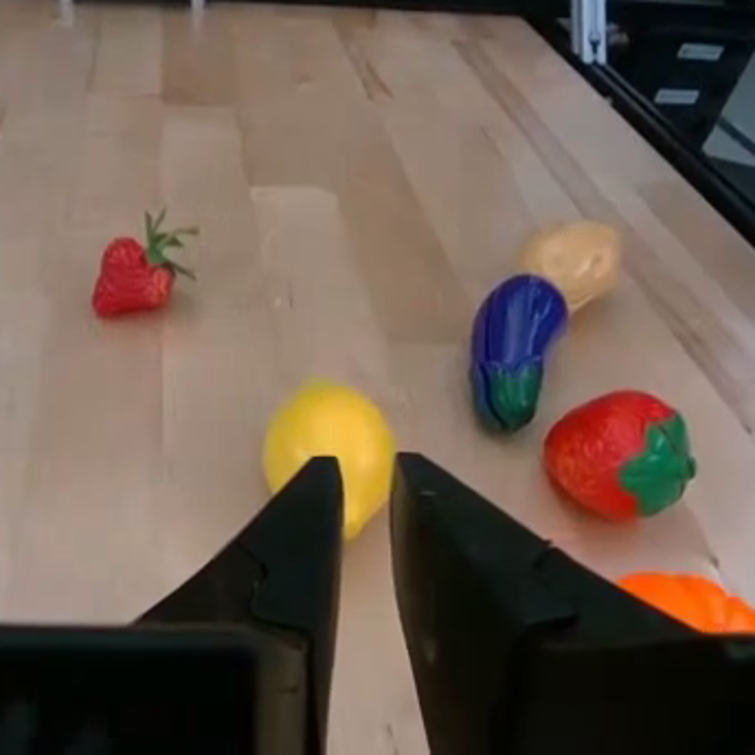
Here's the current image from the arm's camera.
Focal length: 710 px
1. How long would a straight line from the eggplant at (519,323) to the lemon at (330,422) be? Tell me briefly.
I get 105 mm.
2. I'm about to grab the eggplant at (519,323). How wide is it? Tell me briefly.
I'd estimate 29 mm.
